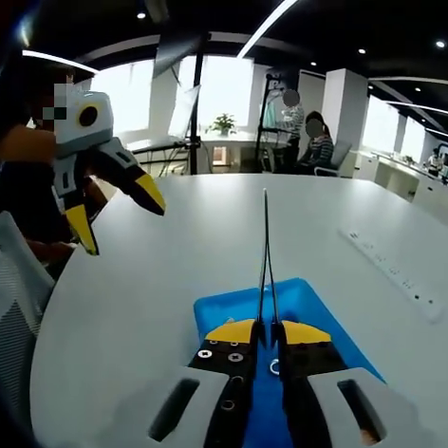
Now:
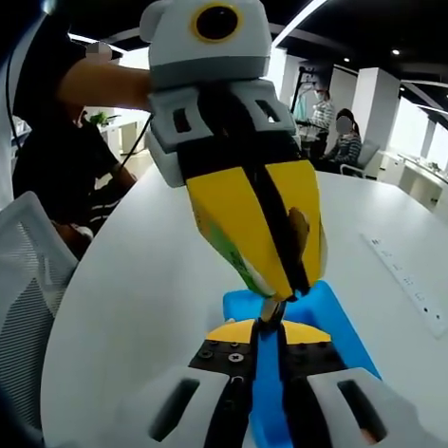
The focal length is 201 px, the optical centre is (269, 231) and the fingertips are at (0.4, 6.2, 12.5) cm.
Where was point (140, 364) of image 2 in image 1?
[126, 370]
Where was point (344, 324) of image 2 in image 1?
[327, 318]
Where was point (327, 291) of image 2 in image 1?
[306, 287]
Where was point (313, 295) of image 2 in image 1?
[291, 292]
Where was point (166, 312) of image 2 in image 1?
[146, 317]
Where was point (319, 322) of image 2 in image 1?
[301, 319]
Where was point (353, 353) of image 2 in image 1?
[346, 350]
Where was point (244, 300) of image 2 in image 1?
[217, 301]
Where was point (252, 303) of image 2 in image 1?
[225, 304]
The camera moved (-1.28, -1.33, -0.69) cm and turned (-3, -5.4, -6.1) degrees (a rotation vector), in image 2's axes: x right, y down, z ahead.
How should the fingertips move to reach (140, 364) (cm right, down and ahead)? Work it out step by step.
Same point in image 1: (126, 370)
Lens distortion: too large to triangulate
Depth ≈ 14.5 cm
Right of the camera ≈ -13.8 cm
Down from the camera ≈ 14.2 cm
Offset = (right, down, depth) - fingertips = (-13.8, 14.2, 14.5) - (0.4, 6.2, 12.5) = (-14.2, 8.0, 2.0) cm
Between the fingers? no
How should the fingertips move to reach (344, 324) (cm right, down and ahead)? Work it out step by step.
Same point in image 1: (327, 318)
Lens distortion: too large to triangulate
Depth ≈ 18.7 cm
Right of the camera ≈ 7.9 cm
Down from the camera ≈ 9.9 cm
Offset = (right, down, depth) - fingertips = (7.9, 9.9, 18.7) - (0.4, 6.2, 12.5) = (7.5, 3.7, 6.2) cm
Between the fingers? no
